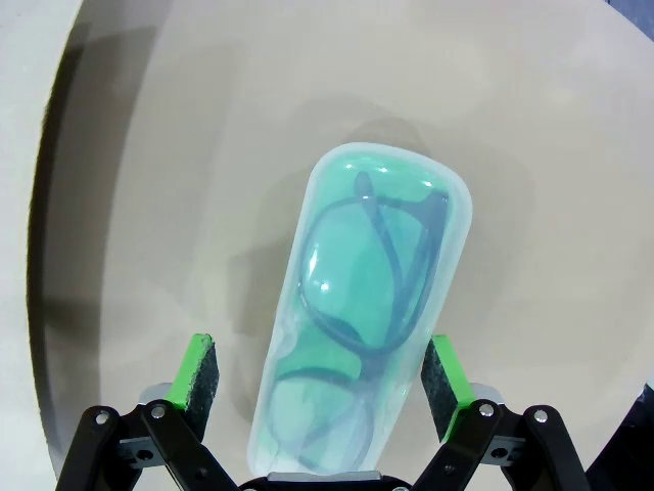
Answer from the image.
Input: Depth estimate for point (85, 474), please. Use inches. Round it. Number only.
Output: 3
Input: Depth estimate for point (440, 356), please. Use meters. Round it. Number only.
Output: 0.12
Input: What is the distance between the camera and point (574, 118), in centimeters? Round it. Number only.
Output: 12
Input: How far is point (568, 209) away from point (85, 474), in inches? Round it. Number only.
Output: 7
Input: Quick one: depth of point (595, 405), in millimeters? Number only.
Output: 144
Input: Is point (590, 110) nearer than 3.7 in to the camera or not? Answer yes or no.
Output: no
